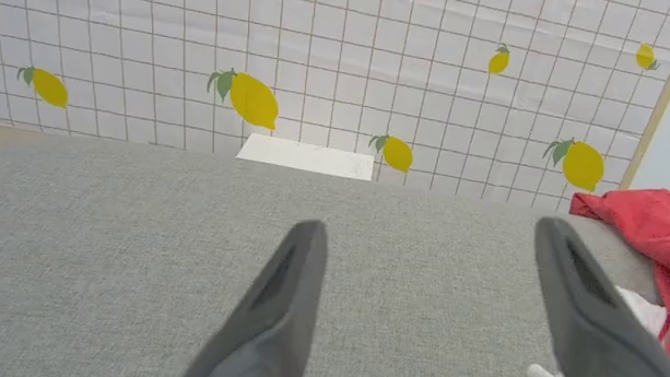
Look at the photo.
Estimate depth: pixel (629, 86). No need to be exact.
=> Roughly 76 cm.
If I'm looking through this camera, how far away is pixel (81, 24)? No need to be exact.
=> It's 83 cm away.
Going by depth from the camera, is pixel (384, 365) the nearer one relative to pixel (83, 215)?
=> Yes.
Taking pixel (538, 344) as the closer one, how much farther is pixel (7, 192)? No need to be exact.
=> Roughly 8 cm farther from the camera.
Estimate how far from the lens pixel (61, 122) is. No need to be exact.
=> Roughly 91 cm.
